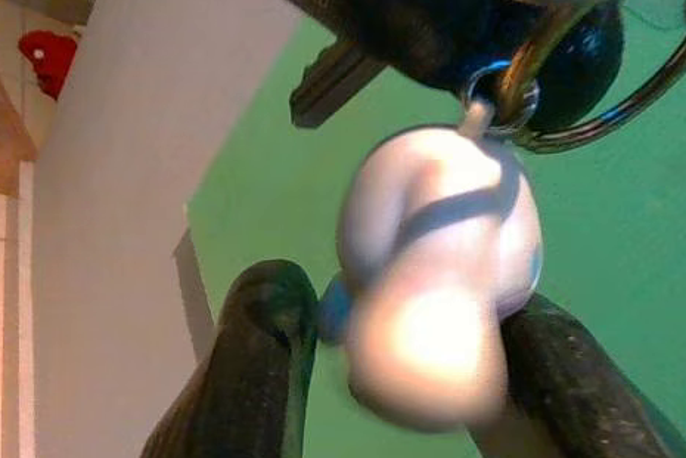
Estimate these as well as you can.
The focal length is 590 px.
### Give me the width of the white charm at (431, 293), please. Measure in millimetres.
25

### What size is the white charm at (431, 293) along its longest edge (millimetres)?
36

